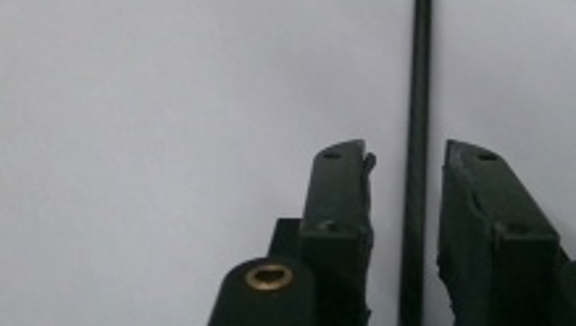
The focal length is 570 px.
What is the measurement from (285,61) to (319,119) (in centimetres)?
1.9

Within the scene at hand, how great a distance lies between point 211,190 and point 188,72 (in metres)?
0.033

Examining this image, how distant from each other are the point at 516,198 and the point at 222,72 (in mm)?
91

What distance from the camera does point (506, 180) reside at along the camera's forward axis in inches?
3.20

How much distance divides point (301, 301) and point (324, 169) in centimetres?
2.9

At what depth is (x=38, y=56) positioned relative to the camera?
15.8 centimetres

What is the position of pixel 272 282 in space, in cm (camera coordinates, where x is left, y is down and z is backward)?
(0.2, 1.5, -7.2)

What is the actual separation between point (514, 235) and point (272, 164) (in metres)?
0.077

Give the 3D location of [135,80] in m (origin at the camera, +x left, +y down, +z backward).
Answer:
(0.039, -0.021, -0.151)

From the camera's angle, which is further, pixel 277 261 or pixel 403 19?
pixel 403 19

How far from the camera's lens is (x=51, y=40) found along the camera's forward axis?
6.26 inches

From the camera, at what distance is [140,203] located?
0.453 feet

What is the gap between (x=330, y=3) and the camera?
15.2 centimetres

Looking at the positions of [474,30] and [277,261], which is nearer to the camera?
[277,261]

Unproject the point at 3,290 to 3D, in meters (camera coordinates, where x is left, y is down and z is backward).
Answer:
(0.063, 0.028, -0.135)

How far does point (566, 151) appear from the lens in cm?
13.4

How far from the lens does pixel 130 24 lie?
158 millimetres

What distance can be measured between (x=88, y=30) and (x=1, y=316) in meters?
0.075

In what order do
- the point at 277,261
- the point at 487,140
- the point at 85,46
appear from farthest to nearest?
the point at 85,46, the point at 487,140, the point at 277,261

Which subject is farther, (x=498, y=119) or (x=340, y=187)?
(x=498, y=119)

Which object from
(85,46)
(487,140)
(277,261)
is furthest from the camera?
(85,46)

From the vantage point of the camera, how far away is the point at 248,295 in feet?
0.221

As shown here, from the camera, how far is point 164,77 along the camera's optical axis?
0.150 meters
